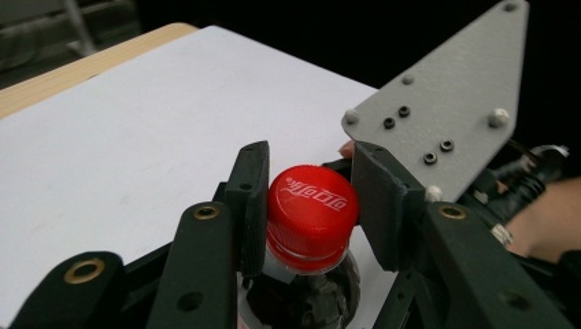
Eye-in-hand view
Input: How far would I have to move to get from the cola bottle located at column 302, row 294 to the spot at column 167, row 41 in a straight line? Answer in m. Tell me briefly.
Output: Best guess: 0.567 meters.
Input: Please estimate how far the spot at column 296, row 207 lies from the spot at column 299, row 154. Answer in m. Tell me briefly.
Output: About 0.303 meters apart.
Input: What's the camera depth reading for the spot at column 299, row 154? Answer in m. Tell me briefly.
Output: Looks like 0.393 meters.
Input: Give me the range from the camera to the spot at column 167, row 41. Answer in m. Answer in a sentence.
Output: The spot at column 167, row 41 sits about 0.557 meters away.
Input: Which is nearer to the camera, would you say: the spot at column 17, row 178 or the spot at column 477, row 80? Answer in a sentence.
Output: The spot at column 477, row 80 is closest.
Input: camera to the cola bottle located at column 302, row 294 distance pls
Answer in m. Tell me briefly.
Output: Maybe 0.129 meters.
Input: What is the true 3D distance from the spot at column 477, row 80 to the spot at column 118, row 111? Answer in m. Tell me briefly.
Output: Estimated: 0.422 meters.
